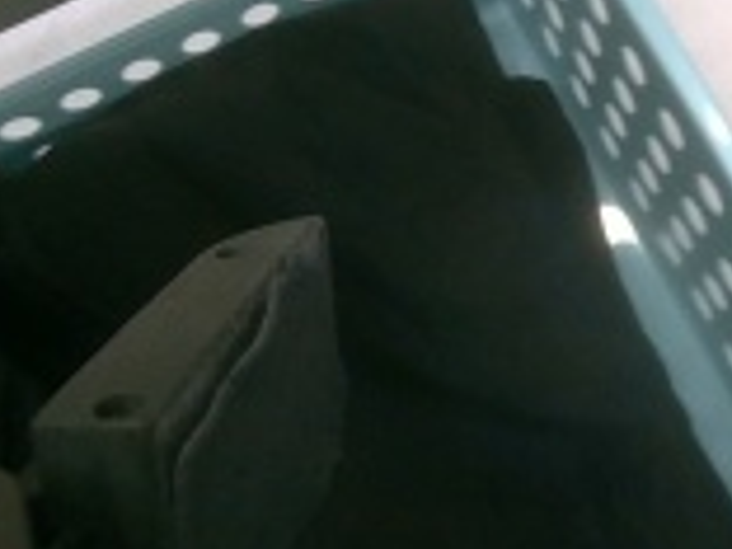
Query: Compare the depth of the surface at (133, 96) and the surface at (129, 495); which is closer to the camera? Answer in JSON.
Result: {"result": "surface at (129, 495)"}
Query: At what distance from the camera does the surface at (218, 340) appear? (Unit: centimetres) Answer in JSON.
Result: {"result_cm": 8.0}
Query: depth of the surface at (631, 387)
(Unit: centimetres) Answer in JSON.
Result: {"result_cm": 21.9}
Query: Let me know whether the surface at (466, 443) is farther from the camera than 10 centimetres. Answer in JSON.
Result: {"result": true}
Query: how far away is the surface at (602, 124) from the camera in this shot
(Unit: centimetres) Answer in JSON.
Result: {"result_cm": 23.4}
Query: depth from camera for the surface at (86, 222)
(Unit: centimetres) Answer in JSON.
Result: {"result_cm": 23.3}
